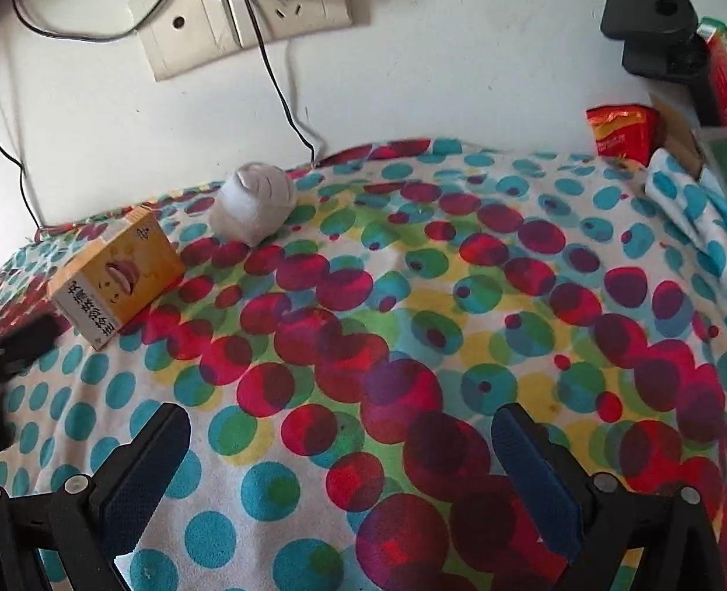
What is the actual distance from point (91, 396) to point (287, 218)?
174 mm

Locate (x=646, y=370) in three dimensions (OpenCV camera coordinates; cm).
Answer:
(12.8, 3.2, 12.2)

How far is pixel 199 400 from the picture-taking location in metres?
0.152

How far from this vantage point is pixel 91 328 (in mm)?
176

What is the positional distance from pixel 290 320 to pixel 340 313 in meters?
0.026

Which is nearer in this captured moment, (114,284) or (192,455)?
(192,455)

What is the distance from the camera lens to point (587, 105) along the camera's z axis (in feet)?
0.747

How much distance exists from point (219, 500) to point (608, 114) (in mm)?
367

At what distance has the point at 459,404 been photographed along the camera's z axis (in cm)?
13.1

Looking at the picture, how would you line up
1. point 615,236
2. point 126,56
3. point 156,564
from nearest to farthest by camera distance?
point 156,564 → point 615,236 → point 126,56

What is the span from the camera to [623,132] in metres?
0.226

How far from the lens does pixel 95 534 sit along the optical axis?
45 mm

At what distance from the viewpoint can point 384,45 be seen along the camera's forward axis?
8.53 inches

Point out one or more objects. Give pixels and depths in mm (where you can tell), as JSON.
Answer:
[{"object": "carton", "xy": [118, 281], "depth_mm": 183}, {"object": "sock", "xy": [255, 200], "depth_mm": 198}, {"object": "black stand", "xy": [651, 35]}, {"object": "red snack packet", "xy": [618, 131], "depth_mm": 228}]

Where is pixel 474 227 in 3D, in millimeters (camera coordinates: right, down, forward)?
(66, -40, 203)

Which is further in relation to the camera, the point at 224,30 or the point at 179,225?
the point at 179,225

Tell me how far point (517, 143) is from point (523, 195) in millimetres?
80

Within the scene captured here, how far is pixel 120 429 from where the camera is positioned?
0.144m
